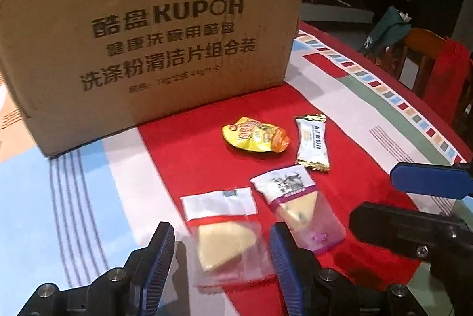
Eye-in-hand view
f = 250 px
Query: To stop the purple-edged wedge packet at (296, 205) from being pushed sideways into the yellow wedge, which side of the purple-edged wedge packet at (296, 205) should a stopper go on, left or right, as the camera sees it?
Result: left
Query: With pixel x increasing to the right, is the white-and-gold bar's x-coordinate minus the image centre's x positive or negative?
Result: positive
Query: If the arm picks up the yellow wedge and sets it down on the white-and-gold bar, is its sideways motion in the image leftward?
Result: no
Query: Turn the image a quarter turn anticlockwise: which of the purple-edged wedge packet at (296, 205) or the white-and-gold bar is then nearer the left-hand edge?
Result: the white-and-gold bar
